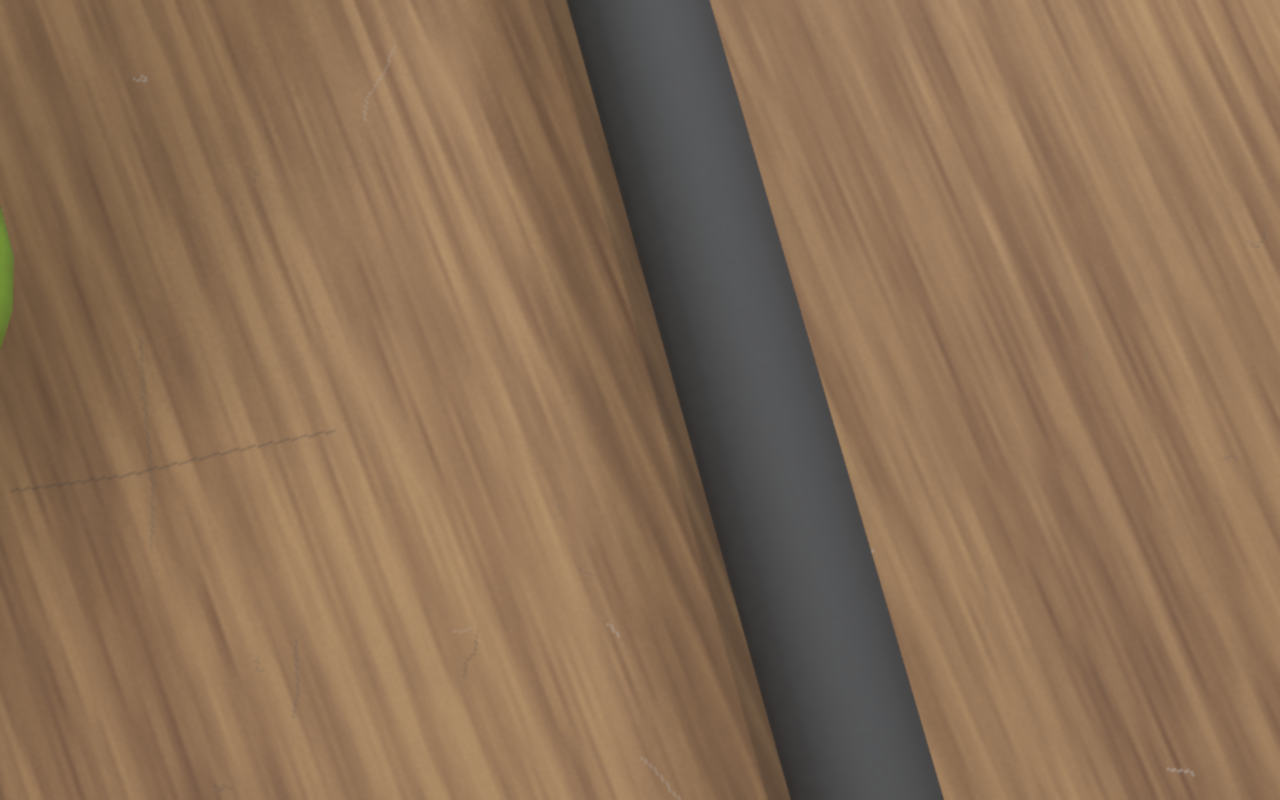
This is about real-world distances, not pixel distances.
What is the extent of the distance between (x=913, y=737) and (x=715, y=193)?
0.100m

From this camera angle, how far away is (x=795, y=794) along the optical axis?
0.537 metres

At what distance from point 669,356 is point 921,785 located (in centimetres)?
8.7

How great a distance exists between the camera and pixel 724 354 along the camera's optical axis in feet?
1.800

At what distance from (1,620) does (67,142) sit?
0.089 meters

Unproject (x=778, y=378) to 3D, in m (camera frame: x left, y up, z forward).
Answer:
(-0.024, 0.004, 0.548)

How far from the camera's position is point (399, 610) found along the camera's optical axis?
561mm

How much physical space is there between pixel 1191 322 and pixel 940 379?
0.047 m

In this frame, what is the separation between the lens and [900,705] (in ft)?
1.758

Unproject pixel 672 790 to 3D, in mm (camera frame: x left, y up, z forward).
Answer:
(-6, -67, 553)

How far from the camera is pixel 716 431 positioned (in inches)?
21.57

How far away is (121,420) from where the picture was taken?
570 mm

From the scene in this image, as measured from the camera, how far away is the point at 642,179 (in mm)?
560

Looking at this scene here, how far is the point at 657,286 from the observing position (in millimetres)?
558

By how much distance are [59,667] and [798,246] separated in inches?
5.95

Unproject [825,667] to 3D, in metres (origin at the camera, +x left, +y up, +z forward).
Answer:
(-0.031, -0.045, 0.534)

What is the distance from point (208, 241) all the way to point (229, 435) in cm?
3.7

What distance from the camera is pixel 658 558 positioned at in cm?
56.4

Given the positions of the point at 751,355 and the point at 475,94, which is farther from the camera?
the point at 475,94

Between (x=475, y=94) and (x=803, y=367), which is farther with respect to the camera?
(x=475, y=94)
